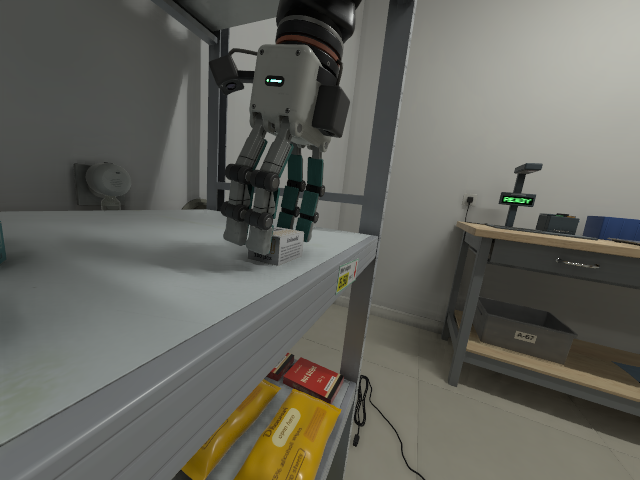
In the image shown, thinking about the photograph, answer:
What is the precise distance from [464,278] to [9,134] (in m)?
2.159

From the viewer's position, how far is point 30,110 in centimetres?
40.9

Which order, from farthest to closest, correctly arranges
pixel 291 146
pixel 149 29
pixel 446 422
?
pixel 446 422, pixel 149 29, pixel 291 146

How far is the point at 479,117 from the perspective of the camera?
159.9 cm

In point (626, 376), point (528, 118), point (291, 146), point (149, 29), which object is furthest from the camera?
point (528, 118)

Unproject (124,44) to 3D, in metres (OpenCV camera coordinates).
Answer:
(-0.427, -0.427, 0.512)

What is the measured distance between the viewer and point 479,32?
5.058 feet

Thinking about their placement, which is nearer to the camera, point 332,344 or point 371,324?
point 332,344

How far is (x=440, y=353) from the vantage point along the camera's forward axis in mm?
1616

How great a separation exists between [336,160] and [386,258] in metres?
0.895

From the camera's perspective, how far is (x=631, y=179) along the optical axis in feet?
4.453

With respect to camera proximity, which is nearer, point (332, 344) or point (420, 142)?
point (332, 344)

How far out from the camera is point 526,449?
3.305 ft

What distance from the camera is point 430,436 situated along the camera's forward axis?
1.021m

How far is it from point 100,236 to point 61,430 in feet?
0.940

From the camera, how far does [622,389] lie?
107.8 cm

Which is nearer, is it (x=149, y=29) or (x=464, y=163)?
(x=149, y=29)

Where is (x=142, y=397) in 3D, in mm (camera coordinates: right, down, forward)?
(-61, 54, 80)

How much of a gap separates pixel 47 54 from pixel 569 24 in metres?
2.367

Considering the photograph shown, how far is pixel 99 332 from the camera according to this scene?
0.358 feet

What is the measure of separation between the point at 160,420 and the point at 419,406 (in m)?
1.437

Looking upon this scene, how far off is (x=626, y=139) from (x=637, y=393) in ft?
4.408

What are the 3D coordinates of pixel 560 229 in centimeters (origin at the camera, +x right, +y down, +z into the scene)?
(131.0, -5.7, 127.5)
